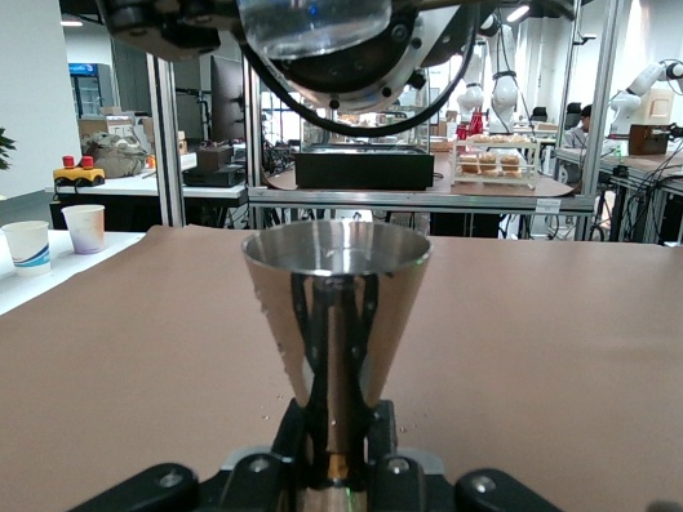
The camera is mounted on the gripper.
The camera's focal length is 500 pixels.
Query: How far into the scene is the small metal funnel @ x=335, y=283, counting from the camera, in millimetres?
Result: 102 millimetres
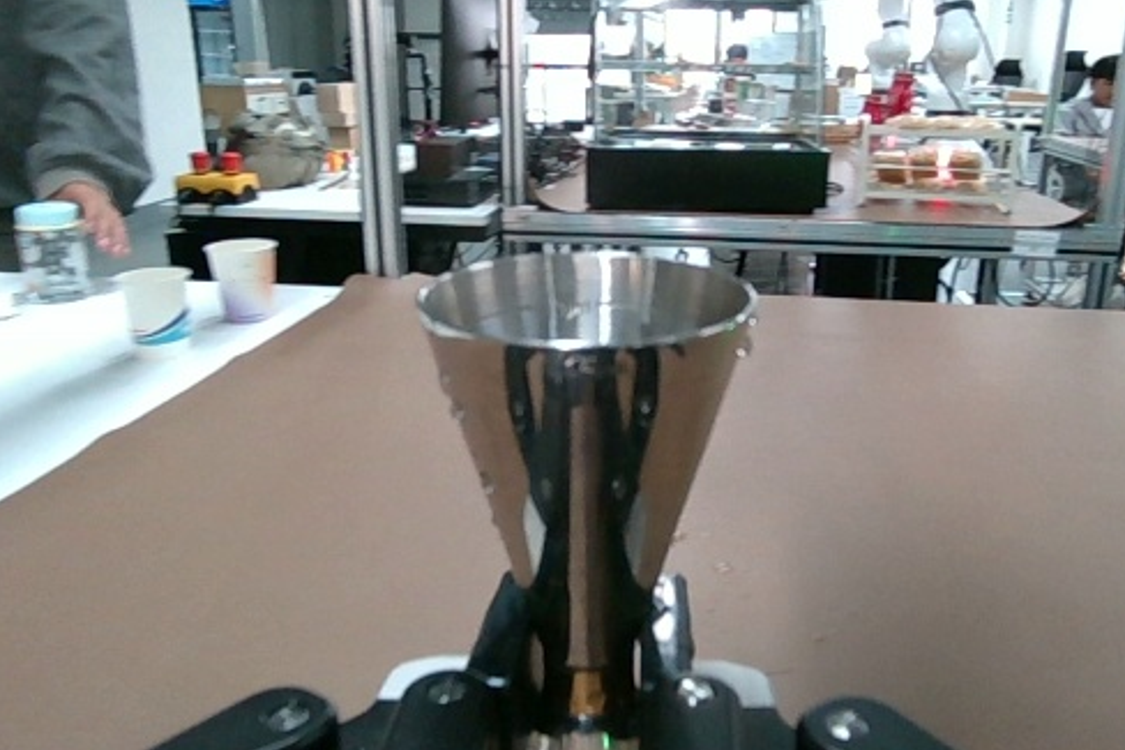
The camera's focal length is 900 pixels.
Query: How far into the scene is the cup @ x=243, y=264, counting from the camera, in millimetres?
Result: 1030 millimetres
